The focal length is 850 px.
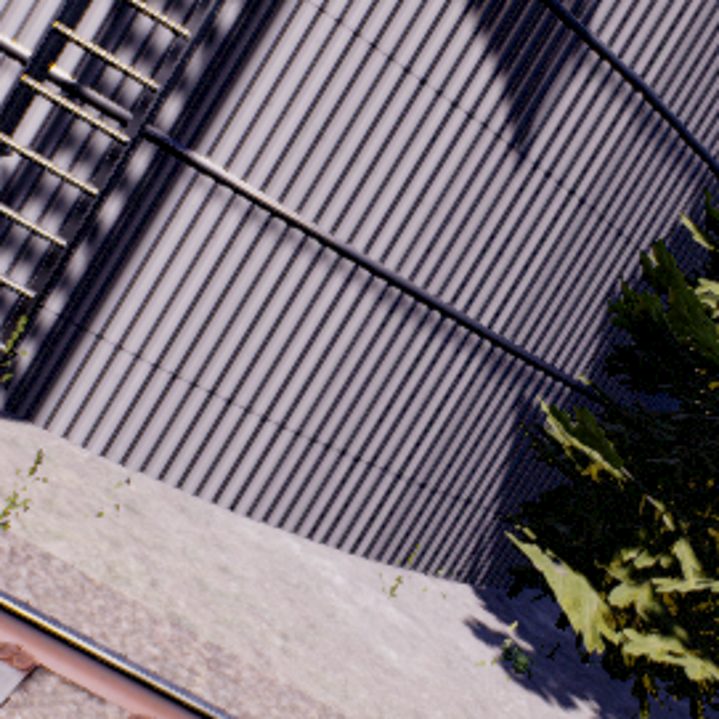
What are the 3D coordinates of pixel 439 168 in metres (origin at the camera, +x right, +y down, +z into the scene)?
(0.82, -1.87, 8.20)

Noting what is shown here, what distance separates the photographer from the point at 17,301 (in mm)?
8009

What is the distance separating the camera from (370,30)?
7738 mm

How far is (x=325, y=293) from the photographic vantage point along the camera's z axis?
8.31 m

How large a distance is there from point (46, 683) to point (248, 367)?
13.0ft

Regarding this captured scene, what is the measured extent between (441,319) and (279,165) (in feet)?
7.37

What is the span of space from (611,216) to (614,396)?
2587 millimetres

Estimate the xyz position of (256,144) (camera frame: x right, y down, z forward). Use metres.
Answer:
(-0.89, -1.96, 7.86)

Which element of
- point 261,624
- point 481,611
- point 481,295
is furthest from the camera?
point 481,611

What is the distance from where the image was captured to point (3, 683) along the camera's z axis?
457cm

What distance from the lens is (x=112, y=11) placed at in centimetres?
763

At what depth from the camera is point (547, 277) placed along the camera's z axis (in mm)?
9041

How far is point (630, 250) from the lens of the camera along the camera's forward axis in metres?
9.46

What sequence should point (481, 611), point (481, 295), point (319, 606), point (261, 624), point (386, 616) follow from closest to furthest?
point (261, 624), point (319, 606), point (386, 616), point (481, 295), point (481, 611)

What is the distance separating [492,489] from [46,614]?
237 inches

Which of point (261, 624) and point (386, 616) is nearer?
point (261, 624)

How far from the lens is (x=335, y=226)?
26.8ft

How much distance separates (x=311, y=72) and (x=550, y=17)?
242 cm

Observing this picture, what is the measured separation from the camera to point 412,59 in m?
7.88

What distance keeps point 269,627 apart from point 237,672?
100 cm

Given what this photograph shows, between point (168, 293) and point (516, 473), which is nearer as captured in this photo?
point (168, 293)

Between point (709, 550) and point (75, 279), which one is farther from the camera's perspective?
point (709, 550)

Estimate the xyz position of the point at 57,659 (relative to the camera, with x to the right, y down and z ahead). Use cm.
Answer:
(-155, 157, 484)
